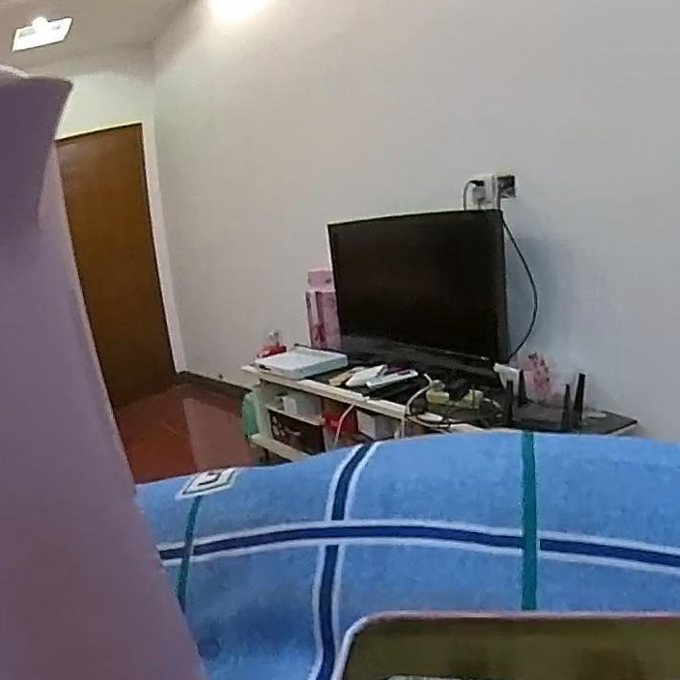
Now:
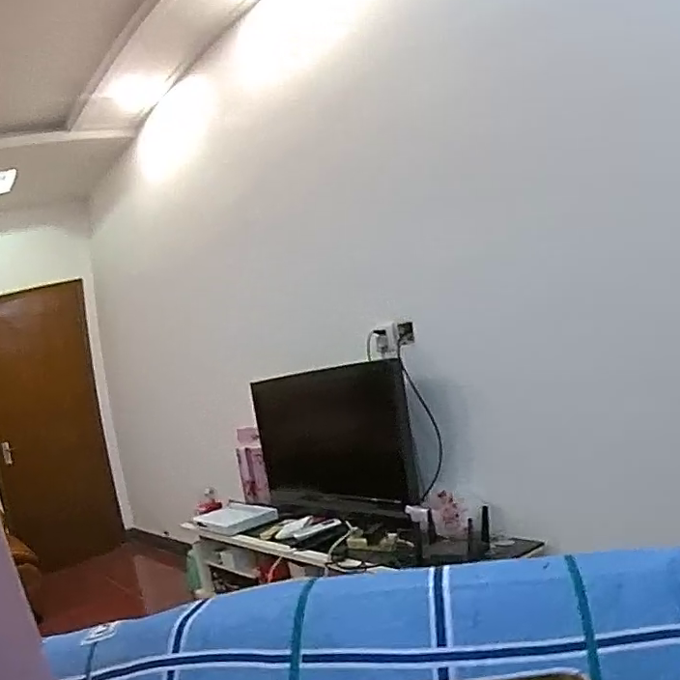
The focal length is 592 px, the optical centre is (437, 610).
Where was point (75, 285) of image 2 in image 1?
[134, 129]
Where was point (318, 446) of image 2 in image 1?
[399, 294]
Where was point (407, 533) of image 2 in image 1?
[493, 392]
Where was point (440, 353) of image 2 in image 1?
[544, 210]
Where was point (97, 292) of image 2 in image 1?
[157, 137]
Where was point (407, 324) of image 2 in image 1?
[508, 177]
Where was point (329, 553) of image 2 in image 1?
[407, 405]
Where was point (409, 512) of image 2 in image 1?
[497, 370]
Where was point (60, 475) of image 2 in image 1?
[111, 318]
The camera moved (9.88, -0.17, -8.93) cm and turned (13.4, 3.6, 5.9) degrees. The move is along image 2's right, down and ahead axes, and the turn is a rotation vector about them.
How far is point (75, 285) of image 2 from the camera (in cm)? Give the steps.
Match in image 1: (134, 129)
Lens distortion: too large to triangulate
Depth ≈ 323.5 cm
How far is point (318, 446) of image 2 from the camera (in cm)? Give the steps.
Match in image 1: (399, 294)
Lens distortion: too large to triangulate
Depth ≈ 195.1 cm
